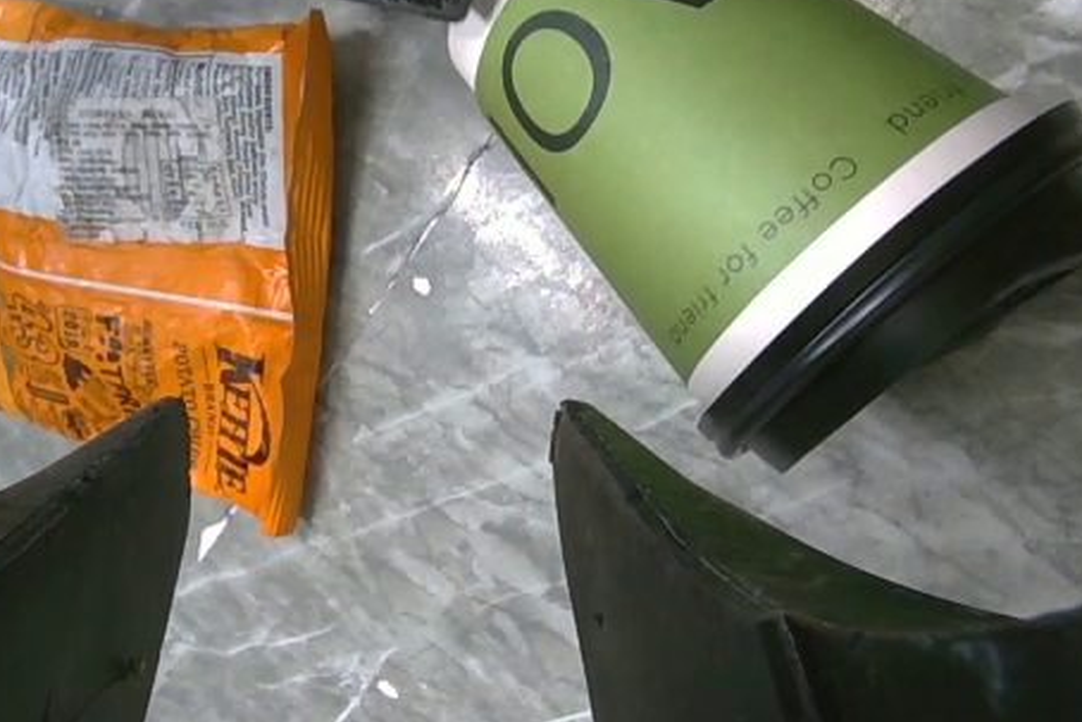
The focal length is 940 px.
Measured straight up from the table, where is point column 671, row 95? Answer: 7.8 cm
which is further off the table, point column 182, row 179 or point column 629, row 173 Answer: Point column 629, row 173
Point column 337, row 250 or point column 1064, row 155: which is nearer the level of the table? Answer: Point column 337, row 250
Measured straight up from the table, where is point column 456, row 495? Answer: 0.0 cm
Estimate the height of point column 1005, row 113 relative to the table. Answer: 7.8 cm
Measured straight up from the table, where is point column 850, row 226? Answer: 9.0 cm
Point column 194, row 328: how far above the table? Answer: 2.2 cm
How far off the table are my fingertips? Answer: 12.9 cm
